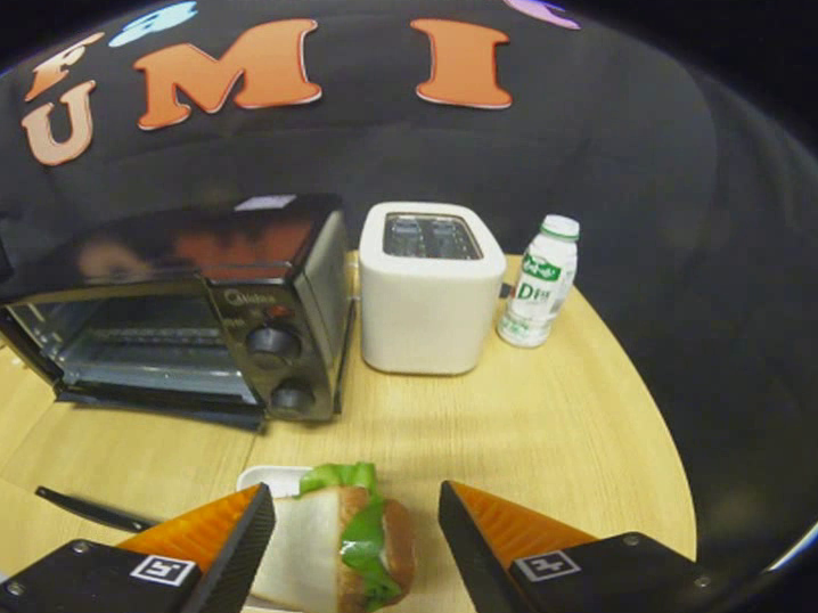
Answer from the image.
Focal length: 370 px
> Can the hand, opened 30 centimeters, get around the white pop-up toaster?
Yes.
